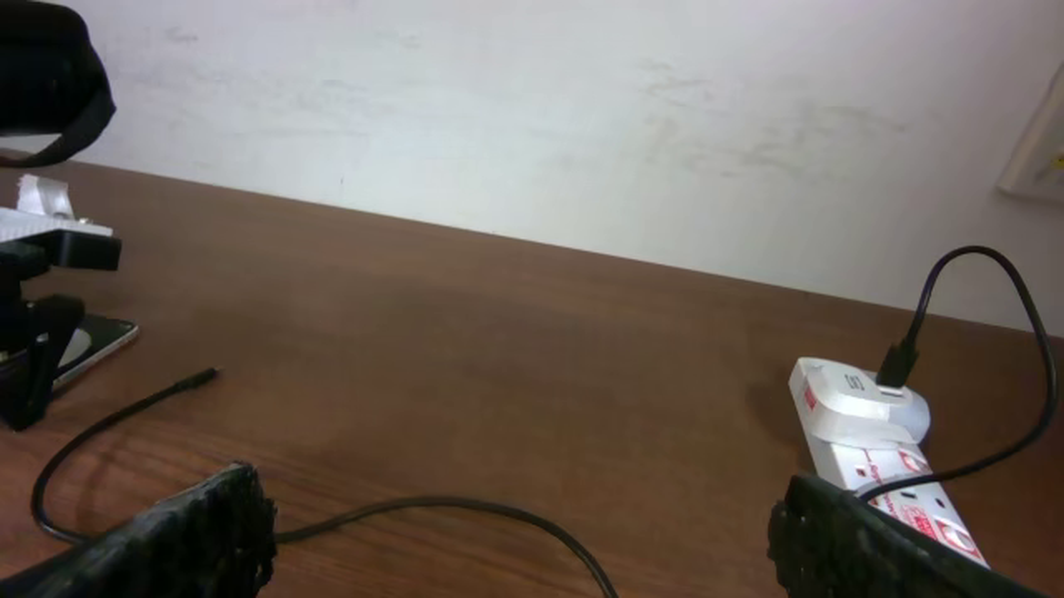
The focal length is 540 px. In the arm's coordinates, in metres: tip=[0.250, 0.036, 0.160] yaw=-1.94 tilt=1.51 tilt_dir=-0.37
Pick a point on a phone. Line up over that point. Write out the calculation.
Phone: at (105, 334)
Going straight down, the gripper lands: below the picture
Gap right in the picture ≈ -0.296 m
Gap up in the picture ≈ 0.260 m
Picture right, in the arm's axes = (cos(yaw), sin(yaw)) = (cos(-1.94), sin(-1.94)) = (-0.361, -0.933)
Picture up, in the arm's axes = (-sin(yaw), cos(yaw)) = (0.933, -0.361)
Move = gap right · picture right + gap up · picture up = -0.296 · (-0.361, -0.933) + 0.260 · (0.933, -0.361) = (0.349, 0.182) m
New position = tip + move = (0.250, 0.036) + (0.349, 0.182) = (0.599, 0.218) m
Distance to move = √(0.349² + 0.182²) = 0.394 m
Lined up already (within 0.02 m)? 0.394 ≥ 0.02, so no
